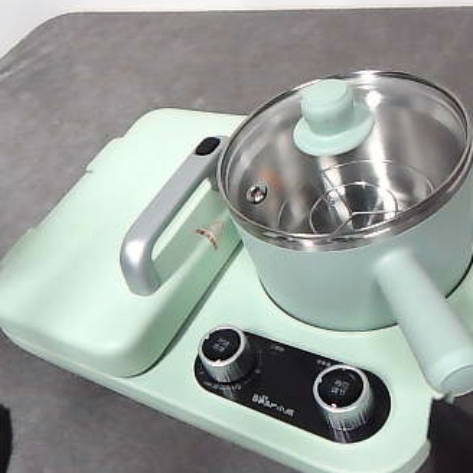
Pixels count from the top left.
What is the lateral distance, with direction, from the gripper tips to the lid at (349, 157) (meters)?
Right by 0.083 meters
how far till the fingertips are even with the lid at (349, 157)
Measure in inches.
12.1 inches
